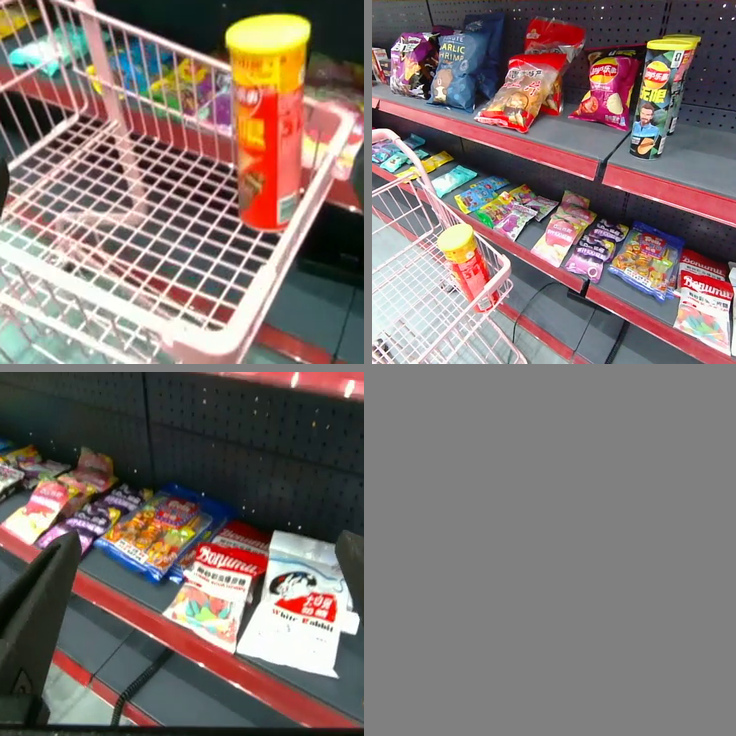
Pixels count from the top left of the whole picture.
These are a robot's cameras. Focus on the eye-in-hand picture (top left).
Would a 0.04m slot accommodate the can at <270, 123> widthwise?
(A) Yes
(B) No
B
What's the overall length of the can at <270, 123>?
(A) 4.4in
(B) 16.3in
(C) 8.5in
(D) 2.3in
C
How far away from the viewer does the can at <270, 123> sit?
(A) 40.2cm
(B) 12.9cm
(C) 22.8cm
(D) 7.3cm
A
